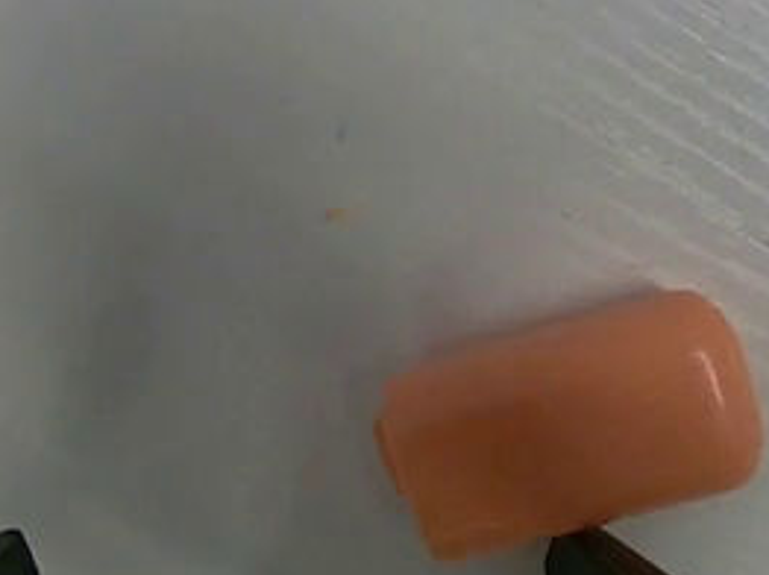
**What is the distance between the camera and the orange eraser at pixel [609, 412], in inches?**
5.3

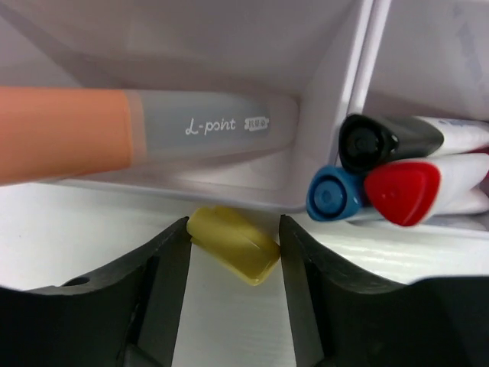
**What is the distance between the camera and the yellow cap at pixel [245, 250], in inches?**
5.1

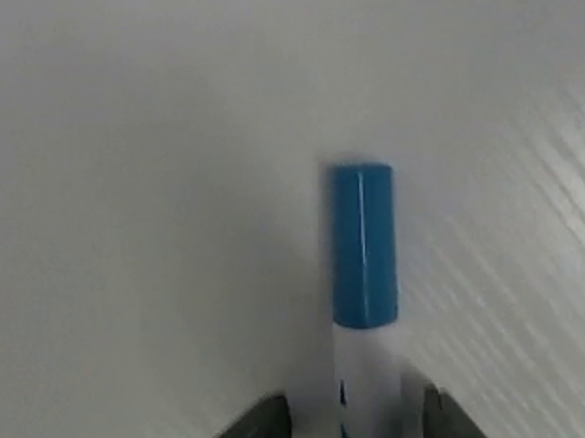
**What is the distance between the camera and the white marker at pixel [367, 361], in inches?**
5.6

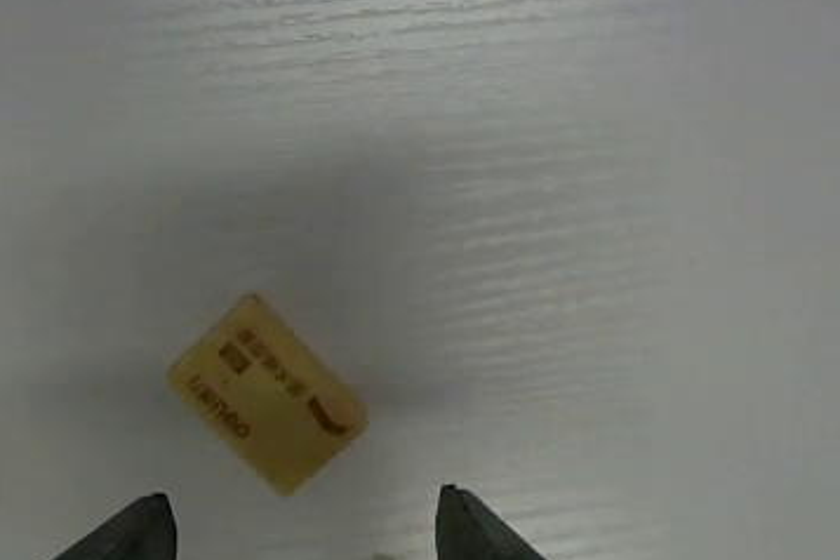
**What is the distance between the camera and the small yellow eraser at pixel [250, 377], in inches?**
7.2

